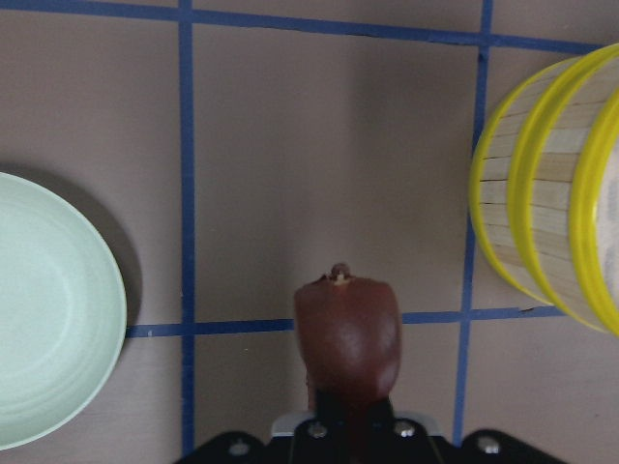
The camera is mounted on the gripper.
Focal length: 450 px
- What distance is pixel (40, 434) from the camera at? Use a full sentence.
- Seen from the camera, pixel (40, 434) lies at a depth of 12.6 inches.
- Depth check: is pixel (65, 209) in front of pixel (400, 300) from the camera's point of view? Write 1 for yes and 0 for no.
- 1
- What is the depth value of pixel (550, 33)? Use a full sentence.
- Seen from the camera, pixel (550, 33) lies at a depth of 15.3 inches.
